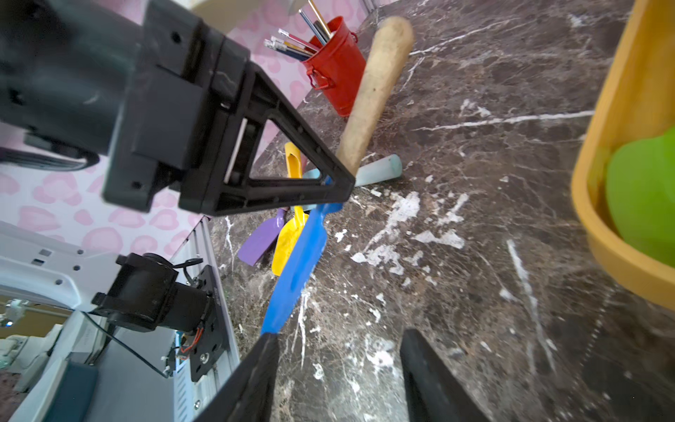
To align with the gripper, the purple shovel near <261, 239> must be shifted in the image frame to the right.
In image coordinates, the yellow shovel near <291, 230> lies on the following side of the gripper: left.
